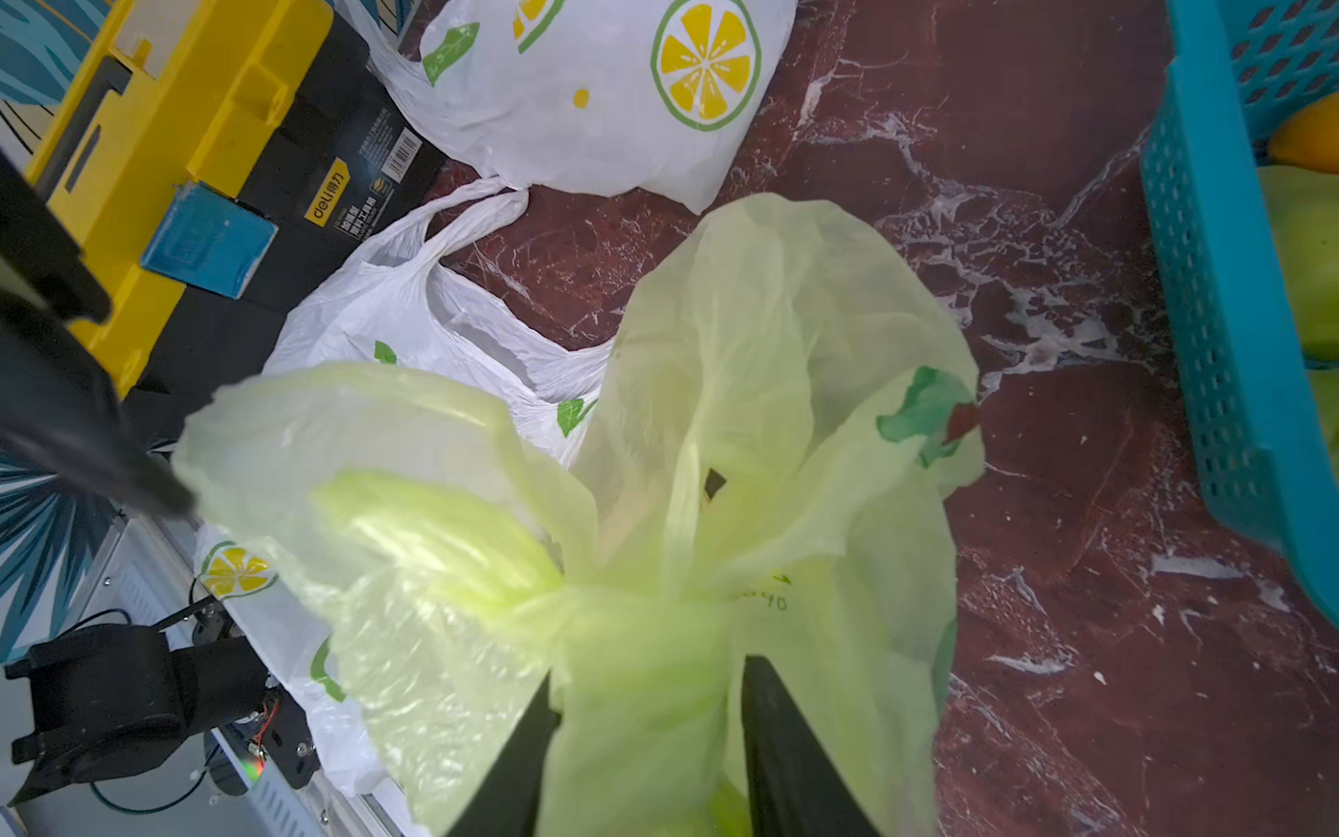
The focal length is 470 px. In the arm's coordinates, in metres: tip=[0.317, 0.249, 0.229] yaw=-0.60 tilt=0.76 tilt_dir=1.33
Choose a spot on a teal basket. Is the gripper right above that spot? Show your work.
Teal basket: pixel (1206, 219)
Going straight down, the gripper lands at: (661, 680)
Error right in the image ≈ 0.169 m
Error up in the image ≈ 0.130 m
Image right, in the arm's axes = (cos(yaw), sin(yaw)) = (cos(-0.60), sin(-0.60)) = (0.825, -0.565)
Image up, in the arm's axes = (-sin(yaw), cos(yaw)) = (0.565, 0.825)
Move = error right · image right + error up · image up = 0.169 · (0.825, -0.565) + 0.130 · (0.565, 0.825) = (0.213, 0.012) m
Target = tip + move = (0.317, 0.249) + (0.213, 0.012) = (0.530, 0.261) m
Distance to move = √(0.213² + 0.012²) = 0.213 m
Lined up (within 0.02 m)? 0.213 ≥ 0.02, so no
